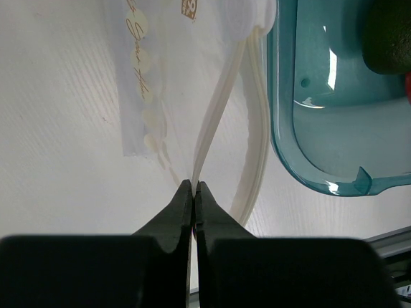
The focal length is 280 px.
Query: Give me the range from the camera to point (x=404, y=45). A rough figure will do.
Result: 19 cm
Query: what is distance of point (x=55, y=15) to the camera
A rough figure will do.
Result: 20 cm
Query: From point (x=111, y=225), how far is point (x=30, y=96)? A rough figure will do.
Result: 15 cm
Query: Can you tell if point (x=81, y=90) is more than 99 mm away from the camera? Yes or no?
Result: yes
